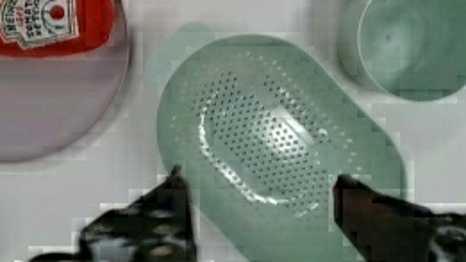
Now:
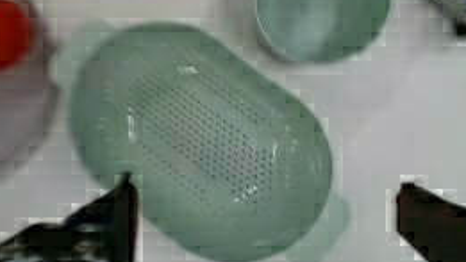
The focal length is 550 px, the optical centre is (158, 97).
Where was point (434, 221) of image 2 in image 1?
on the gripper
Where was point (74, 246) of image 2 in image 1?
on the gripper
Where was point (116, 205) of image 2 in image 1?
on the gripper
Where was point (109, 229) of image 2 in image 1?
on the gripper
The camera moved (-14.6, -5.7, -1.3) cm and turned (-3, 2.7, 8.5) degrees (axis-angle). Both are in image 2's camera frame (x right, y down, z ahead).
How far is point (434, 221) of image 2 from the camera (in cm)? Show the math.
Match in image 1: it moves with the camera, so can't triangulate
Depth by eye ≈ 15.3 cm
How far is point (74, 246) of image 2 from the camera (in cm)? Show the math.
Match in image 1: it moves with the camera, so can't triangulate
Depth by eye ≈ 11.3 cm
